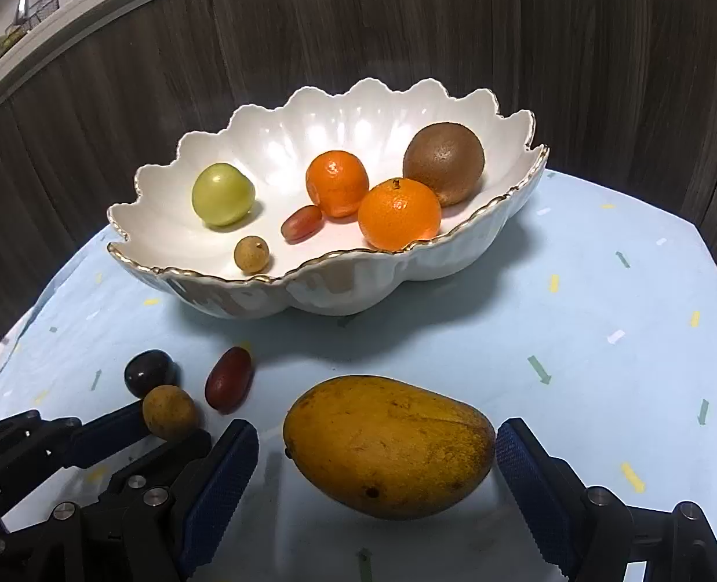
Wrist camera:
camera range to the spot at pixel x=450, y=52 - 44 cm
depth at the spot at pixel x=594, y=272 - 18 cm
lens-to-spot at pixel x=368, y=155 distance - 30 cm
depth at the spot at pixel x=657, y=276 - 17 cm
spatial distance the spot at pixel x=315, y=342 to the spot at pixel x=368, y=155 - 20 cm
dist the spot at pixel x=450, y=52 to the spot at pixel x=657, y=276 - 45 cm
